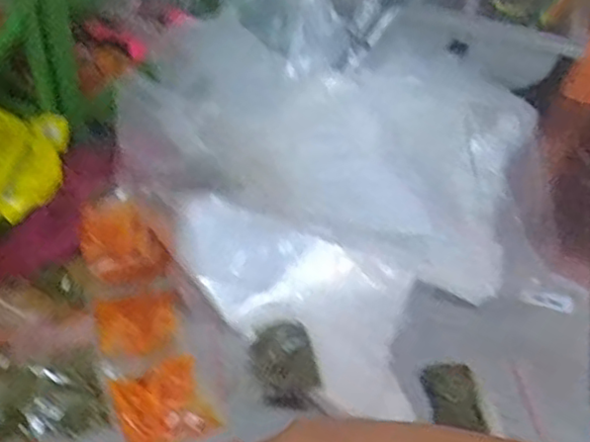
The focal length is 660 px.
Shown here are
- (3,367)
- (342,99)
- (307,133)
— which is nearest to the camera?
(3,367)

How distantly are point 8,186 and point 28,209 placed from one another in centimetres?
3.2

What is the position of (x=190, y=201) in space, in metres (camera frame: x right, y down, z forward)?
(-0.086, -0.016, 0.544)

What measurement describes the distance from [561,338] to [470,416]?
0.424 feet

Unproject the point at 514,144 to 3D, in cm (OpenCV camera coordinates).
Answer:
(23.9, -8.4, 75.0)

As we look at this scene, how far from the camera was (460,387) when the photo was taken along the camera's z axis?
0.568 metres

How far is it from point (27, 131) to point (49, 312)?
18.1 cm

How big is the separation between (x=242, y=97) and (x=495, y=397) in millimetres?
360

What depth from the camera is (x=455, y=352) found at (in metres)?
0.593

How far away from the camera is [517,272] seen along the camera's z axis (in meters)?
0.649

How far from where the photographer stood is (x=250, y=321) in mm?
565

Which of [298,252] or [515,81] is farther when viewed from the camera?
[515,81]

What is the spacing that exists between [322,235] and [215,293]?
10.5cm

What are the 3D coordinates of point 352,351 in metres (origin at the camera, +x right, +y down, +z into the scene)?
(0.047, 0.107, 0.554)

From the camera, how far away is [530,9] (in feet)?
2.811

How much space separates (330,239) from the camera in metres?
0.575

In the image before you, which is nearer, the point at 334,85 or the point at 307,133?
the point at 307,133

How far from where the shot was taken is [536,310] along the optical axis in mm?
632

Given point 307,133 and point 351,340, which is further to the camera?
point 307,133

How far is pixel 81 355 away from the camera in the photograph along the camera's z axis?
1.720 feet

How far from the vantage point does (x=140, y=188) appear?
0.535m

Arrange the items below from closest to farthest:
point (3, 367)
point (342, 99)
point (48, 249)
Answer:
point (3, 367), point (48, 249), point (342, 99)

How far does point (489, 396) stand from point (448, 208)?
0.190 m
